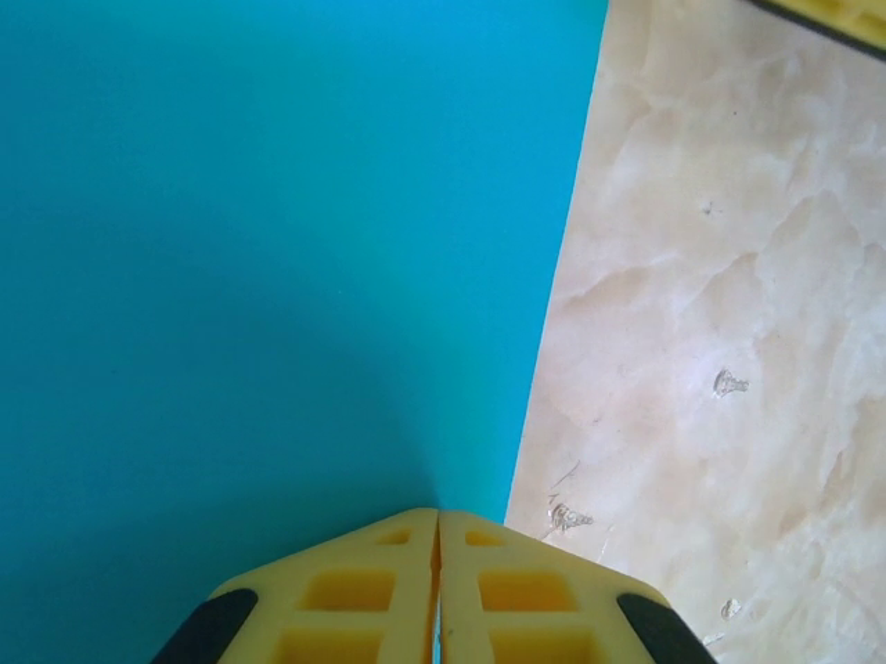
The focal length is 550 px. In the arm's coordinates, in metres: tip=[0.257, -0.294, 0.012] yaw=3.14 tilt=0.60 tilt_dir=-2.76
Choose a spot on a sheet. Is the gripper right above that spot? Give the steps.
Sheet: pixel (277, 249)
Going straight down, the gripper lands at: (435, 532)
Gap right in the picture ≈ -0.023 m
Gap up in the picture ≈ 0.050 m
Picture right, in the arm's axes = (cos(yaw), sin(yaw)) = (cos(3.14), sin(3.14)) = (-1.000, 0.002)
Picture up, in the arm's axes = (-sin(yaw), cos(yaw)) = (-0.002, -1.000)
Move = gap right × picture right + gap up × picture up = -0.023 × (-1.000, 0.002) + 0.050 × (-0.002, -1.000) = (0.023, -0.050) m
Goal = tip + move = (0.257, -0.294) + (0.023, -0.050) = (0.280, -0.344) m
Distance to move = √(0.023² + (-0.050)²) = 0.055 m
Lined up (within 0.02 m)? 0.055 ≥ 0.02, so no
